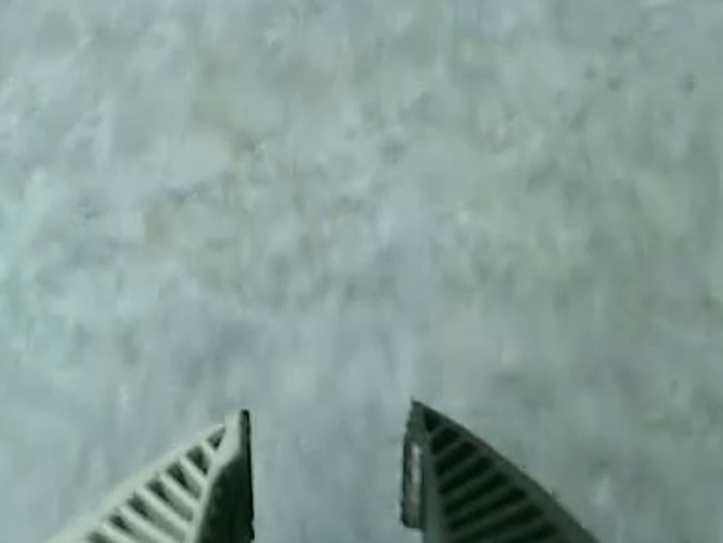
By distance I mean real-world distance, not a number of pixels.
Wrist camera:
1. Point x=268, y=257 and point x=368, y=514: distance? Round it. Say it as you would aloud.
two inches
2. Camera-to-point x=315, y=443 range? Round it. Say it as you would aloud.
seven inches
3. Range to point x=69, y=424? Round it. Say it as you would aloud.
seven inches
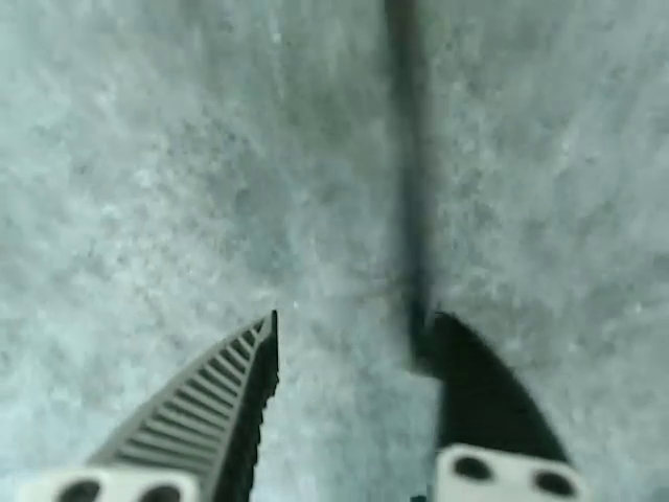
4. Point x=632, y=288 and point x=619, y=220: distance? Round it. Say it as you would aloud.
one inch
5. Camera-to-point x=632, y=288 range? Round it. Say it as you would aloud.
five inches
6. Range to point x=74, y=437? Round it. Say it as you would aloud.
seven inches
